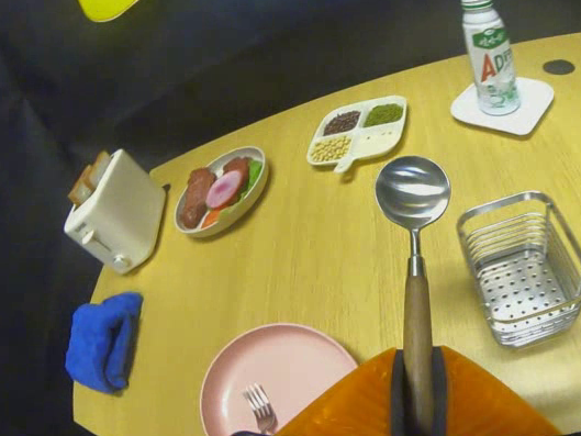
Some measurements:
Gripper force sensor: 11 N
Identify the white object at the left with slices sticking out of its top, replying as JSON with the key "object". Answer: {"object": "toaster"}
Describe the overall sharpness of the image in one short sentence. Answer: The image is slightly soft, but the main objects are still easy to make out.
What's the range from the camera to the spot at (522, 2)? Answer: 46.5 cm
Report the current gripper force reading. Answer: 11 N
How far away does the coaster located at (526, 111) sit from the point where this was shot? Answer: 38.1 cm
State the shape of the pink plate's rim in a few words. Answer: Round, like a circle
